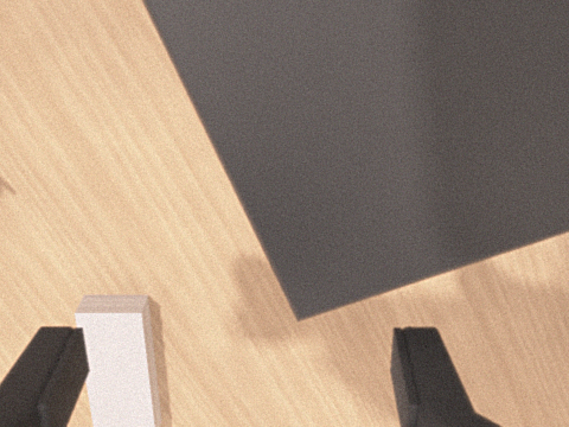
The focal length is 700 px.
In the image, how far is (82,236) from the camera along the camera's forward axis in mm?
197

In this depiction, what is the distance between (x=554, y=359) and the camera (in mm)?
212

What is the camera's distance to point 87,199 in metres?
0.19

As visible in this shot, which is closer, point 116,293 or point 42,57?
point 42,57

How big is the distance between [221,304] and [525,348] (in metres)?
0.09

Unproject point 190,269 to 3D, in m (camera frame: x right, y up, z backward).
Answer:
(-0.027, -0.016, -0.201)

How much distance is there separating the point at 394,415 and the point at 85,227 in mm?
112

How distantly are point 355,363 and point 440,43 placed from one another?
0.14 m

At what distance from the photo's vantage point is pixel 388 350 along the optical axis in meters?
0.21

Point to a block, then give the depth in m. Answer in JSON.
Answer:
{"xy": [120, 361], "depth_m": 0.204}

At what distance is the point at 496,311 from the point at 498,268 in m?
0.01

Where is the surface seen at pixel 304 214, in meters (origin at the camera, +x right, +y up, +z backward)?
(0.003, 0.000, -0.096)

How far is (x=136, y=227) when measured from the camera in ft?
0.64

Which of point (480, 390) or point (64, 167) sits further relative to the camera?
point (480, 390)

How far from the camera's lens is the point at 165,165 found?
0.612 ft

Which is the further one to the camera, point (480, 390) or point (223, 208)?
point (480, 390)

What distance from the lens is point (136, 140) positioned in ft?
0.60

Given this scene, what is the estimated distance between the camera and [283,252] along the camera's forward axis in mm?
99
